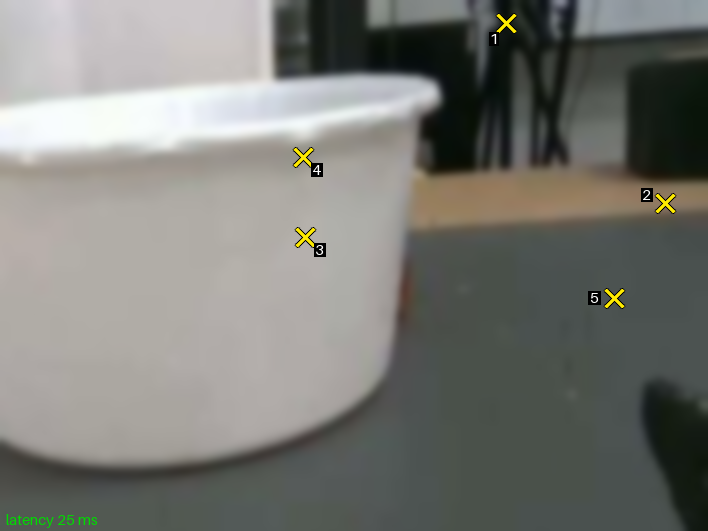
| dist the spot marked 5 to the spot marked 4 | 24 cm |
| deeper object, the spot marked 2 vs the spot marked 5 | the spot marked 2 |
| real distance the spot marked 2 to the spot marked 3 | 45 cm |
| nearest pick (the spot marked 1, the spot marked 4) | the spot marked 4 |
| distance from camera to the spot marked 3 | 26 cm |
